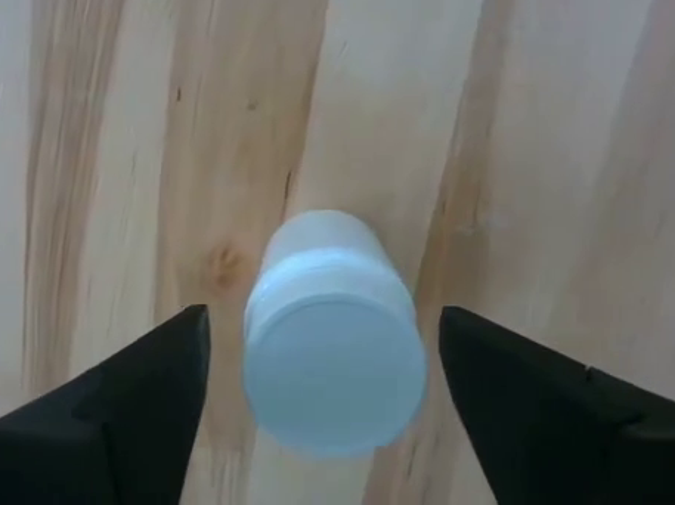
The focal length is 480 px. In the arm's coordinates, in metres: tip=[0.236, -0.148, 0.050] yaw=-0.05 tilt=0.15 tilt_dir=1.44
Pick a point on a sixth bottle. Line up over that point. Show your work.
Sixth bottle: at (333, 335)
Spot straight below the gripper: (327, 327)
Offset right in the image: about -0.001 m
Offset up in the image: about 0.009 m
Image right, in the arm's axes = (cos(yaw), sin(yaw)) = (cos(-0.05), sin(-0.05)) = (0.999, -0.050)
Image up, in the arm's axes = (-sin(yaw), cos(yaw)) = (0.050, 0.999)
Move = offset right * image right + offset up * image up = -0.001 * (0.999, -0.050) + 0.009 * (0.050, 0.999) = (-0.001, 0.009) m
New position = tip + move = (0.236, -0.148) + (-0.001, 0.009) = (0.235, -0.139) m
Distance to move = sqrt((-0.001)^2 + 0.009^2) = 0.009 m
Lined up already (within 0.02 m)? 0.009 < 0.02, so yes
